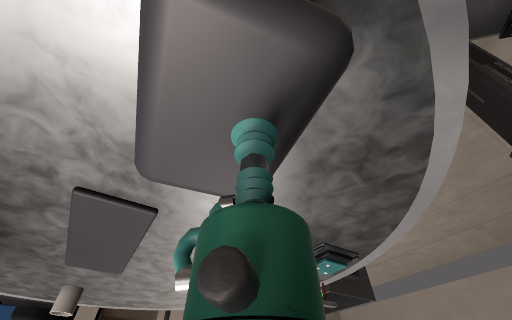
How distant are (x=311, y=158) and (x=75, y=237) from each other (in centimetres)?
62.3

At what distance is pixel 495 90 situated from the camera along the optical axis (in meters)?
0.592

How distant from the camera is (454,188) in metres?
2.049

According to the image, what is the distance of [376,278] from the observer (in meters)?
3.734

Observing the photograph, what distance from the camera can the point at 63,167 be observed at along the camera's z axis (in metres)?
0.440

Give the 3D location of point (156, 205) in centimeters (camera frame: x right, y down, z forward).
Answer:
(-22.5, 10.3, 53.3)

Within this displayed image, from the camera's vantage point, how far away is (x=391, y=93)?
0.333m

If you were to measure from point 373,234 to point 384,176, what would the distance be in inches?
9.94

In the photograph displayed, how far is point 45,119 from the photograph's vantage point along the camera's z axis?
14.25 inches

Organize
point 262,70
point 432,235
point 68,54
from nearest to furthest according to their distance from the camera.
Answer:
point 262,70 < point 68,54 < point 432,235

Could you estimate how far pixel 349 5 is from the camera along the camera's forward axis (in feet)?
0.839

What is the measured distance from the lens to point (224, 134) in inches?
4.82

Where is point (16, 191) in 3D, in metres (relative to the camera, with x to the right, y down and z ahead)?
(-0.500, 0.066, 0.493)

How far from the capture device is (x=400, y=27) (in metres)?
0.272

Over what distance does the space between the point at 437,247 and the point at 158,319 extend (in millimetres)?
3972

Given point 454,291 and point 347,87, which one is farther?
point 454,291

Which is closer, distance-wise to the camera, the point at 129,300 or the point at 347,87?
the point at 347,87

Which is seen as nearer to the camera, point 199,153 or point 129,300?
point 199,153

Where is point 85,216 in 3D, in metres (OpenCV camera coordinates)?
(-0.383, 0.127, 0.531)

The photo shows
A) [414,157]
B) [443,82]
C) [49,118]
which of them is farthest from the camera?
[414,157]

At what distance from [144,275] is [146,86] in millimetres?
952

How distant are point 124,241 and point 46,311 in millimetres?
2163

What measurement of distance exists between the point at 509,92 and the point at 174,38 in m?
0.805
